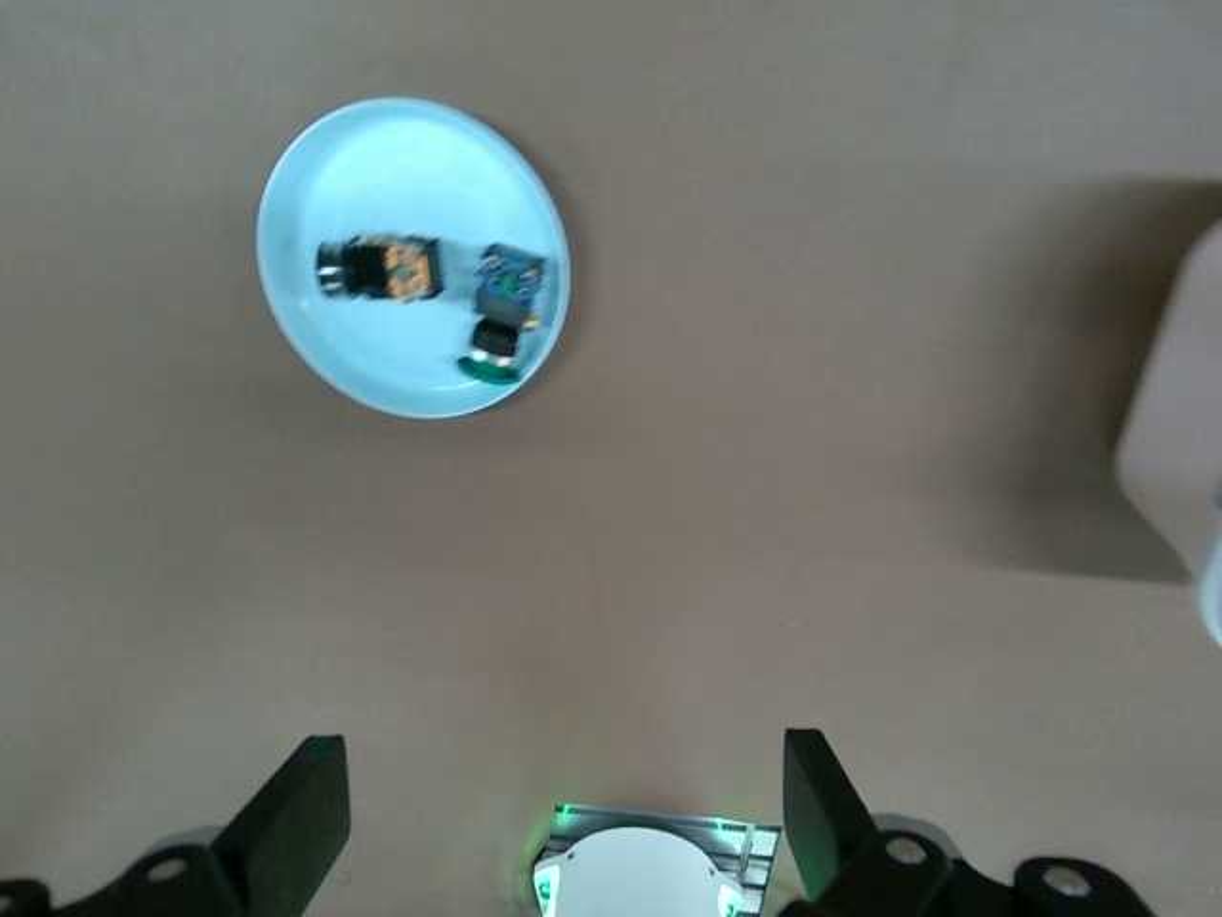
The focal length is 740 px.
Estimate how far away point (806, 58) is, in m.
0.391
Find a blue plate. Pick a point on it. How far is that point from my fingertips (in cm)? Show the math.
Where the fingertips would meet: at (570, 746), depth: about 16.4 cm
Blue plate: at (401, 167), depth: about 42.7 cm
Forward = object depth - fingertip depth = 42.7 - 16.4 = 26.3 cm
Right of the fingertips: about -11.4 cm
Down from the fingertips: about -23.6 cm
Total distance = sqrt(forward^2 + right^2 + down^2) = sqrt(26.3^2 + (-11.4)^2 + (-23.6)^2) = 37.1 cm
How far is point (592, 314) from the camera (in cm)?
45.8
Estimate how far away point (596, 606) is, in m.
0.550
